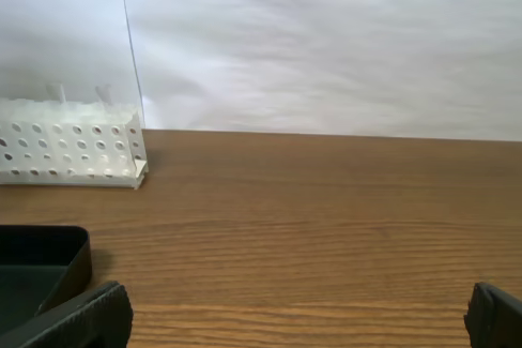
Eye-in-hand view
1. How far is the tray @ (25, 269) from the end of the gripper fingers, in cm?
33.7 cm
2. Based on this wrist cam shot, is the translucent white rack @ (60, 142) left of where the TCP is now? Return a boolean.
true
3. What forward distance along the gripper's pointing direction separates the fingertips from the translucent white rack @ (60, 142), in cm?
29.1 cm
